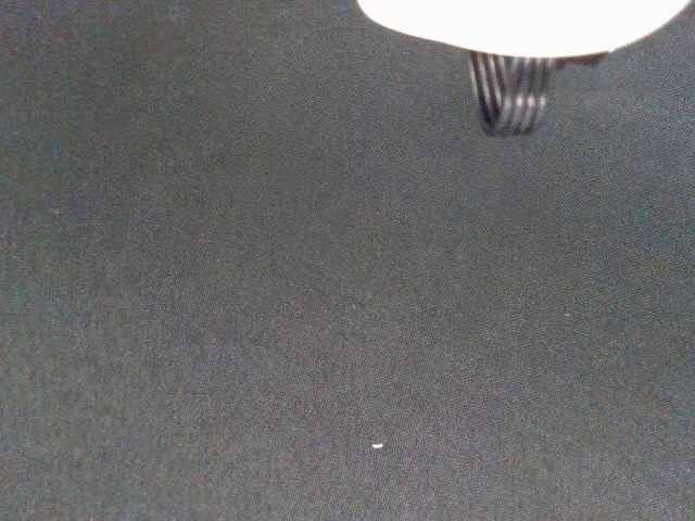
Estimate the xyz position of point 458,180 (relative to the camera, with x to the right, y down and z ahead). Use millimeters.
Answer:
(33, -25, 205)

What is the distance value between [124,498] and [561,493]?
0.450ft

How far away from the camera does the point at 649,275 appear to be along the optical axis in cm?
20.0

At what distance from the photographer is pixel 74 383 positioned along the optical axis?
21.6 cm

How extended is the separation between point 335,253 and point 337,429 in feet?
0.18

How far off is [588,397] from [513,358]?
25 mm

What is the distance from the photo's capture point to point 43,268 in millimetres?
216

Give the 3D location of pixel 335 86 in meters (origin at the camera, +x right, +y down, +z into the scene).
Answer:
(-0.005, -0.055, 0.208)

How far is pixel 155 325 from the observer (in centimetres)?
21.3

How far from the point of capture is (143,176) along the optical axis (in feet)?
0.70

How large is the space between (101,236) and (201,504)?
3.60 inches

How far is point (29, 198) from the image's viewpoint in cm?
21.7

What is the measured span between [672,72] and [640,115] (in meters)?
0.02

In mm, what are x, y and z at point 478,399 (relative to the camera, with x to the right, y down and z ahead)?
(39, 43, 205)

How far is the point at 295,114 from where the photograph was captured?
0.21 metres

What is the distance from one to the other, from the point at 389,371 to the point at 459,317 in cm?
2.8

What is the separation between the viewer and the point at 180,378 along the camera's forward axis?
213 mm

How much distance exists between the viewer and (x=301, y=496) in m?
0.21
